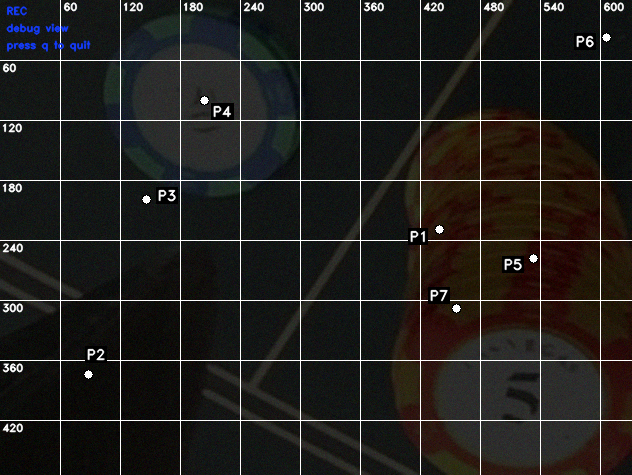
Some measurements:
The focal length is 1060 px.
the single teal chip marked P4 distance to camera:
21.8 cm
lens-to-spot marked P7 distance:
16.1 cm
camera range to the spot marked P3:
24.1 cm
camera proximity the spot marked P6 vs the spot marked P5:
the spot marked P5
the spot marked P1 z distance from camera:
18.1 cm
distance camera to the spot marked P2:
11.2 cm
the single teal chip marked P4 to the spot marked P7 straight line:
8.1 cm
